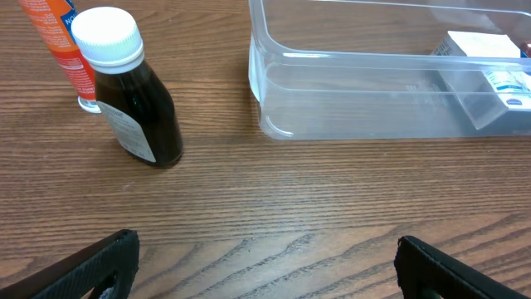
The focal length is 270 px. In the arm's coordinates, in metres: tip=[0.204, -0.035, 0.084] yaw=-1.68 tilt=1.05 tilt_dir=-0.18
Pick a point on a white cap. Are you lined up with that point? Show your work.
White cap: pixel (105, 32)
Where the gripper would land if lowered vertically: (247, 284)
Error right in the picture ≈ -0.078 m
Error up in the picture ≈ 0.092 m
Picture right, in the arm's axes = (cos(yaw), sin(yaw)) = (cos(-1.68), sin(-1.68)) = (-0.109, -0.994)
Picture up, in the arm's axes = (-sin(yaw), cos(yaw)) = (0.994, -0.109)
Move = error right × picture right + error up × picture up = -0.078 × (-0.109, -0.994) + 0.092 × (0.994, -0.109) = (0.100, 0.068) m
New position = tip + move = (0.204, -0.035) + (0.100, 0.068) = (0.304, 0.033) m
Length of the move = √(0.100² + 0.068²) = 0.121 m
Lined up (within 0.02 m)? 0.121 ≥ 0.02, so no
